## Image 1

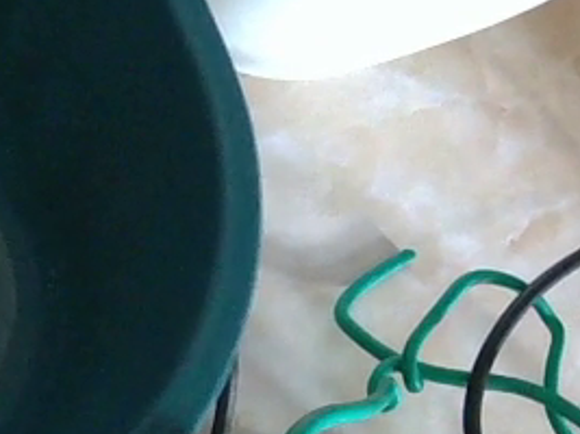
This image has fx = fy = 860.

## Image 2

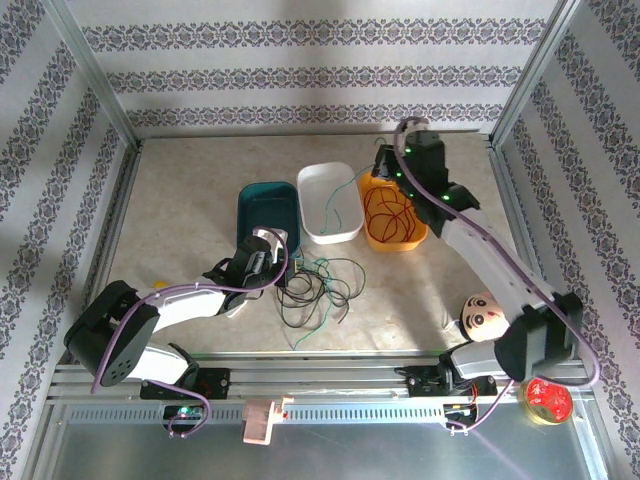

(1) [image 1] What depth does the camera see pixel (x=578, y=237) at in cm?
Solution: About 21.8 centimeters.
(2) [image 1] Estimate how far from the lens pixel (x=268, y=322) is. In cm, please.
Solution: About 17.1 centimeters.
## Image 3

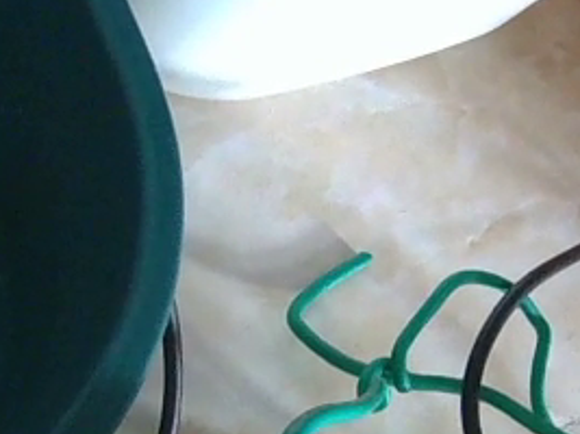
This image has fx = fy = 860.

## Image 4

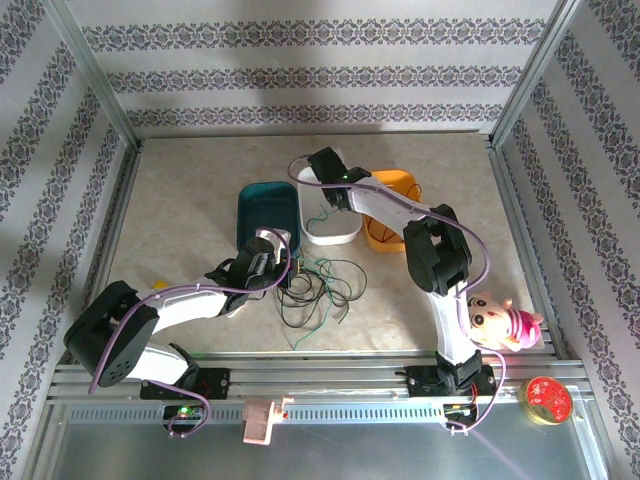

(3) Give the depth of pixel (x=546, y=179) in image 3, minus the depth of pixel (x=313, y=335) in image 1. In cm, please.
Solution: 5.3 centimeters.
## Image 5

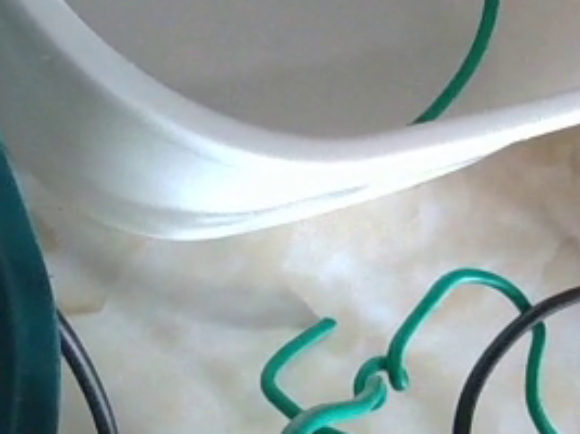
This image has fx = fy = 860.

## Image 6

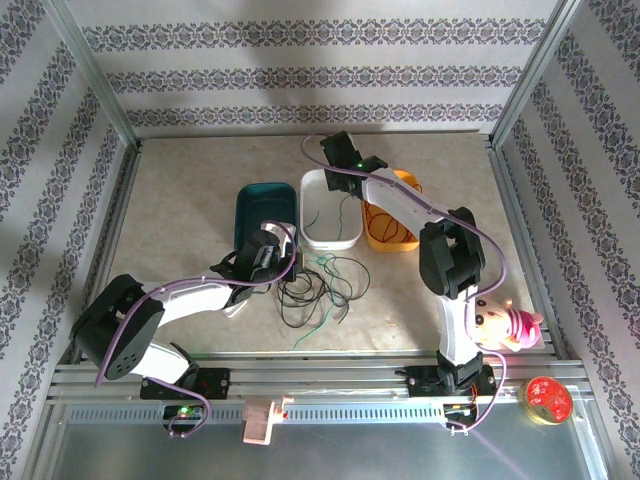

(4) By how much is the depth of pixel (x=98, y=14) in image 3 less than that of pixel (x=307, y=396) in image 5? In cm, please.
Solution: 7.6 centimeters.
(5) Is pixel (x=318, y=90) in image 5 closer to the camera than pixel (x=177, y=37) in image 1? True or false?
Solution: False.
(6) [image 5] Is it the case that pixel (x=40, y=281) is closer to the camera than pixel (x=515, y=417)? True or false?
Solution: True.
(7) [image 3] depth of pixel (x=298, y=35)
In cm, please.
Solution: About 15.7 centimeters.
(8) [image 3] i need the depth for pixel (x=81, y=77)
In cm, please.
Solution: About 10.9 centimeters.
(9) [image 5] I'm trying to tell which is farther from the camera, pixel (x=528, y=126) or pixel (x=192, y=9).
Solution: Pixel (x=192, y=9).
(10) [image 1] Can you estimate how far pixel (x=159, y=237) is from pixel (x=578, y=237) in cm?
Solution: About 14.1 centimeters.
